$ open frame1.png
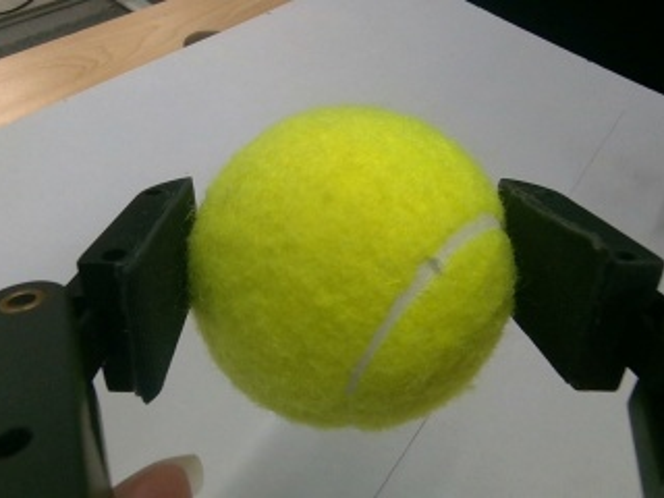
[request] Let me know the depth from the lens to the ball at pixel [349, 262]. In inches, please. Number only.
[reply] 3.1
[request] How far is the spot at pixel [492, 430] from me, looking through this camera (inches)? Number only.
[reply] 8.3
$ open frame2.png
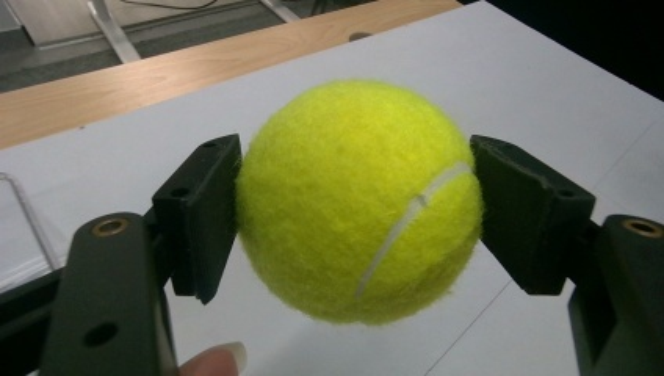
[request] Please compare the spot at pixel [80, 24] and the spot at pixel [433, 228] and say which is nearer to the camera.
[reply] spot at pixel [433, 228]
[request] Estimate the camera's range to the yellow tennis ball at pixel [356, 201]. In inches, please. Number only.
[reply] 3.1
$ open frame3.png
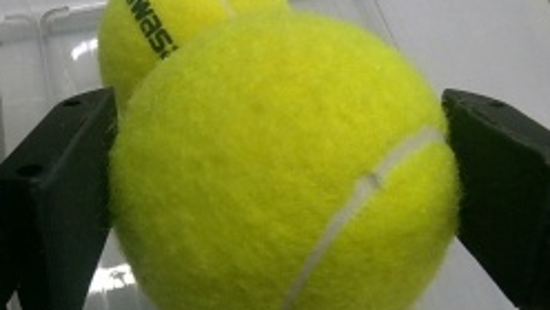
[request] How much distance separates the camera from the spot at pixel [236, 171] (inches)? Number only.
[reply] 3.1
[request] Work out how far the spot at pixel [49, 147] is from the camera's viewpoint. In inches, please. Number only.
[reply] 3.2
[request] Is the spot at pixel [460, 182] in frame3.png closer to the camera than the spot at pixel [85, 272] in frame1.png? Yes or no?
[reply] no
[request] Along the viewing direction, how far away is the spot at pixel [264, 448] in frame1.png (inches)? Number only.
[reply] 7.4
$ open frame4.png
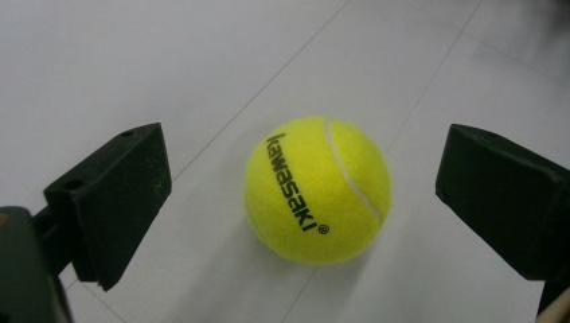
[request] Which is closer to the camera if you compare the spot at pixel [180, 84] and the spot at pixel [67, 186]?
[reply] spot at pixel [67, 186]
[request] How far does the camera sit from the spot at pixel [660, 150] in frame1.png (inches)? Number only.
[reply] 15.0
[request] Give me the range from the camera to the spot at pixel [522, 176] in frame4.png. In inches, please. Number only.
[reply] 2.6
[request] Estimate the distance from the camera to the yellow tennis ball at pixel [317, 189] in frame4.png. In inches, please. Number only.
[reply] 4.1
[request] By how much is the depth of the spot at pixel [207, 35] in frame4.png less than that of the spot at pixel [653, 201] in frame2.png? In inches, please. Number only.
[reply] 4.5
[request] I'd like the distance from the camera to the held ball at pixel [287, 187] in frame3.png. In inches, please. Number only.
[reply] 3.1
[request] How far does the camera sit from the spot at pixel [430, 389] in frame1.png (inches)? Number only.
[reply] 3.4
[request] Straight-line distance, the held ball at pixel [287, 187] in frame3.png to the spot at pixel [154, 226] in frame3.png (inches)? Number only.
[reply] 1.0
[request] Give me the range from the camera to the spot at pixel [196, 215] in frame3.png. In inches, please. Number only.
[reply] 3.2
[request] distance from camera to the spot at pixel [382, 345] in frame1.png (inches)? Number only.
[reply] 3.1
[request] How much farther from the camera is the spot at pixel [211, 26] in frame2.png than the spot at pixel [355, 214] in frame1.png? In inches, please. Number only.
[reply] 62.6
